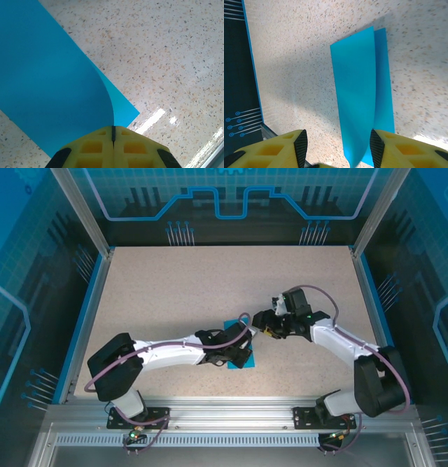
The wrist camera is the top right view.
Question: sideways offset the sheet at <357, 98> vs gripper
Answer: right: 0.030 metres

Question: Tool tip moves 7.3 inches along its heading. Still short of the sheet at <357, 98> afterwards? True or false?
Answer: false

